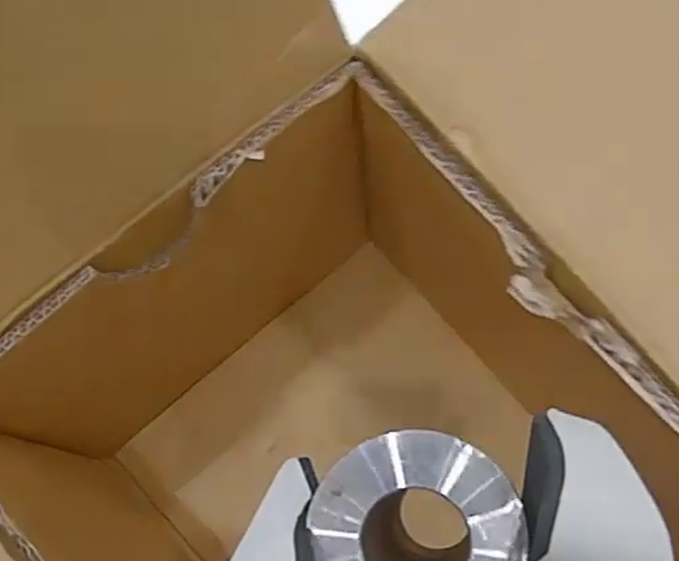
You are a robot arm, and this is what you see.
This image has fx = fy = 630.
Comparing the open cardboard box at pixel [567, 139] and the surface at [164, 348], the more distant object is the surface at [164, 348].
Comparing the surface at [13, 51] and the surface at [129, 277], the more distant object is the surface at [129, 277].
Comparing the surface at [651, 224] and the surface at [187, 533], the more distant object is the surface at [187, 533].
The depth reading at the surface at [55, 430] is 329 millimeters.
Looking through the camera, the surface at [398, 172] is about 323 millimeters away.
